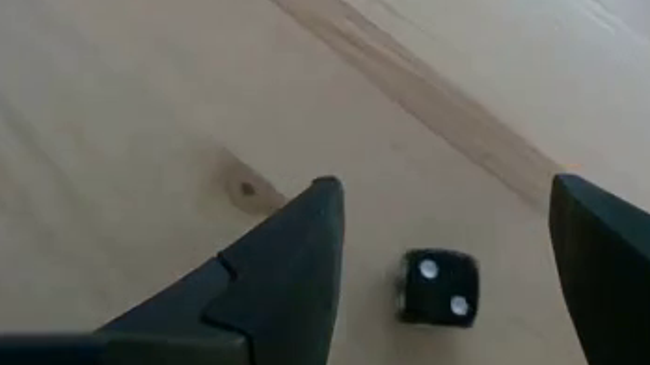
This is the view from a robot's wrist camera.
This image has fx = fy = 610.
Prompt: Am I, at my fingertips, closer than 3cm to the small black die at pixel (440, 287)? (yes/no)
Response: yes

